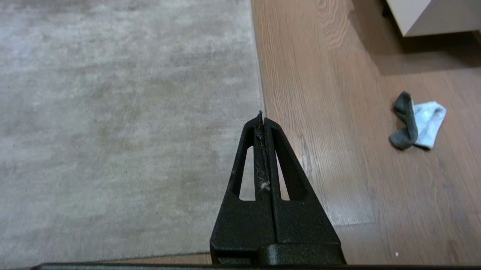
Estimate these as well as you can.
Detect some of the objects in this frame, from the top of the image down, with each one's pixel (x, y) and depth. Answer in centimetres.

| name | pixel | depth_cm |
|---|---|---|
| white cabinet | [413, 17] | 72.6 |
| gray rug | [121, 122] | 80.1 |

